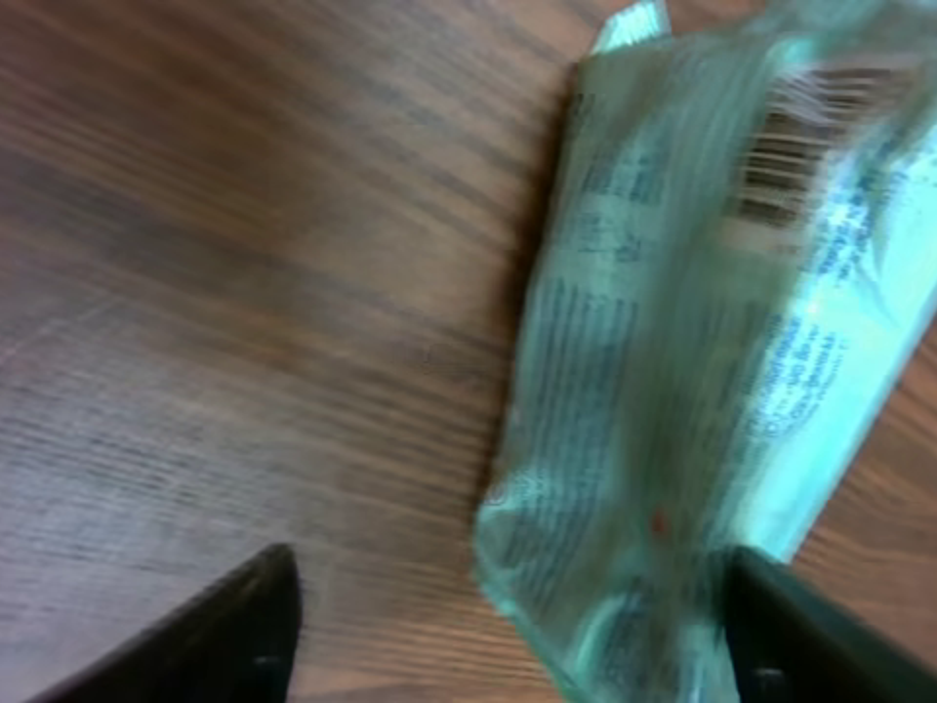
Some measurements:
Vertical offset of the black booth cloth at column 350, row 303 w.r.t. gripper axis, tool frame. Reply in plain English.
I can't tell, because I don't see any black booth cloth.
